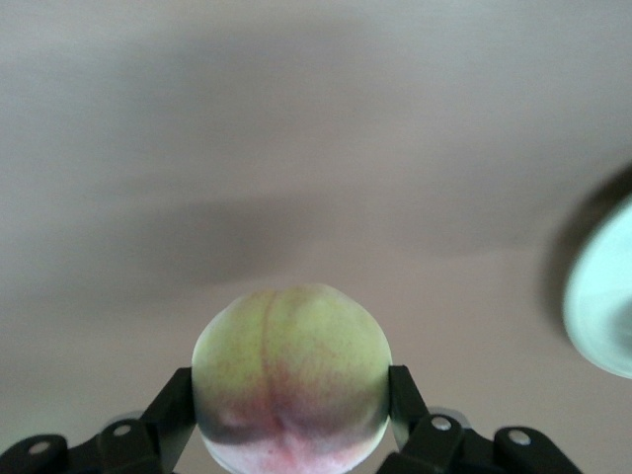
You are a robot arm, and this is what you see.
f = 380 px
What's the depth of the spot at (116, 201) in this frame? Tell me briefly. Seen from the camera, the spot at (116, 201) lies at a depth of 0.300 metres.
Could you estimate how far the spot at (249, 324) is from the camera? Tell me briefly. The distance from the camera to the spot at (249, 324) is 0.140 metres.
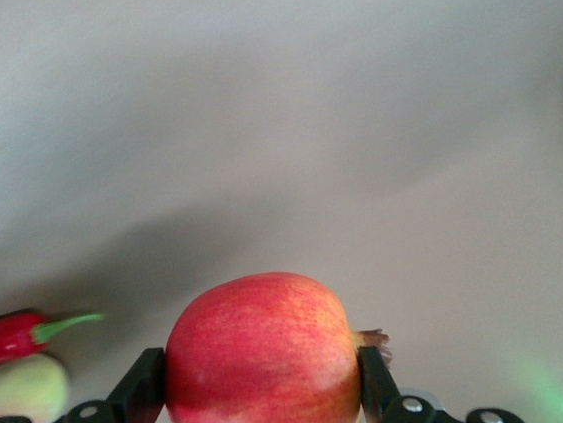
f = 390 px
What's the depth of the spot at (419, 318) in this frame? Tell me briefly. Seen from the camera, the spot at (419, 318) lies at a depth of 0.395 metres.
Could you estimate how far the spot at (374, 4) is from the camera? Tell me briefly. The distance from the camera to the spot at (374, 4) is 0.256 metres.
